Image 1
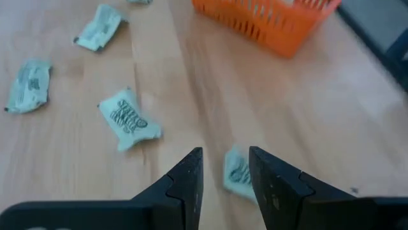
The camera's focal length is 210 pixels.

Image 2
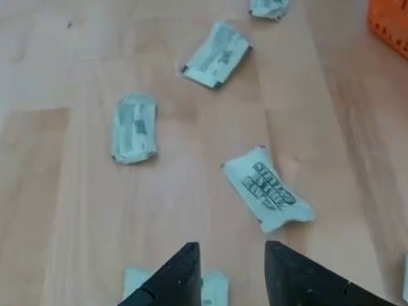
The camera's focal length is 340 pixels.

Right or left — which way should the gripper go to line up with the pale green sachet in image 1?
left
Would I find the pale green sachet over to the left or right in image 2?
right
